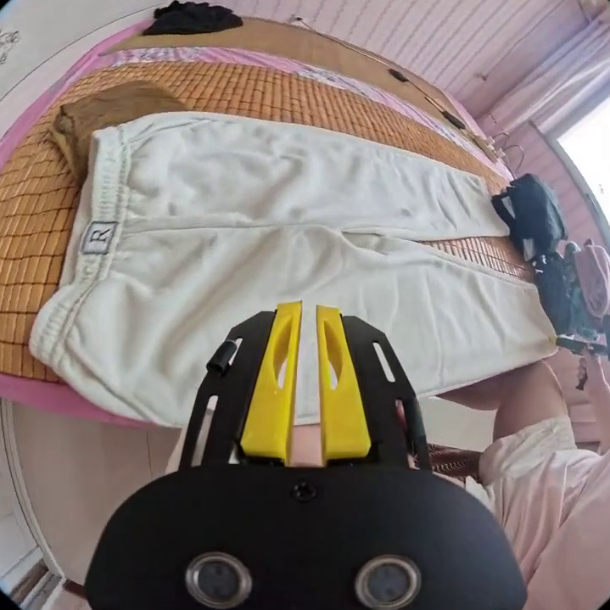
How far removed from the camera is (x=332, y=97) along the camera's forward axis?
0.537 meters

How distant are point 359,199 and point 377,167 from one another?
140 millimetres

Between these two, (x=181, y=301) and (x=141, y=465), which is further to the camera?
(x=141, y=465)

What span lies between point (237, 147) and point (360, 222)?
24.2cm

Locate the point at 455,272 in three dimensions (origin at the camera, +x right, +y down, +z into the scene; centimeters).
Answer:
(30.9, -6.6, 43.0)

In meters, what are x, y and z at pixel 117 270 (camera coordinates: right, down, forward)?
(-0.208, -0.038, 0.215)

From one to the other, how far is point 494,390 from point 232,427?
2.598 ft

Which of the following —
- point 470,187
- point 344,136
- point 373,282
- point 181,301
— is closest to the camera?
point 181,301

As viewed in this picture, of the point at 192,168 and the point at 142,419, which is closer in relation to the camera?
the point at 142,419

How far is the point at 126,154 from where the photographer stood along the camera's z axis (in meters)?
0.230

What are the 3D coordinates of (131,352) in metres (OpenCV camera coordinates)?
(-0.174, 0.047, 0.198)

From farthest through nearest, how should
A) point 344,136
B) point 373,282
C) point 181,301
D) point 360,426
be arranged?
point 344,136, point 373,282, point 181,301, point 360,426

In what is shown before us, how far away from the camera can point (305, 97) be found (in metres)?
0.485

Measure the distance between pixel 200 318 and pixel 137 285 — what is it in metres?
0.079

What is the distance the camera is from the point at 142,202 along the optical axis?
0.242 metres

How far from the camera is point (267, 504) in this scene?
0.043 m

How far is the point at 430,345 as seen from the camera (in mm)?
356

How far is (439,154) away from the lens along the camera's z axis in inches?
24.80

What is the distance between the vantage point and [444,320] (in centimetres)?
38.3

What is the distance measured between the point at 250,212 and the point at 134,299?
0.187 meters

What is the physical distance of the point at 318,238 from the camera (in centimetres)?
30.9

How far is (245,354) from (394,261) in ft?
1.117

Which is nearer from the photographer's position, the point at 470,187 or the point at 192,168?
the point at 192,168
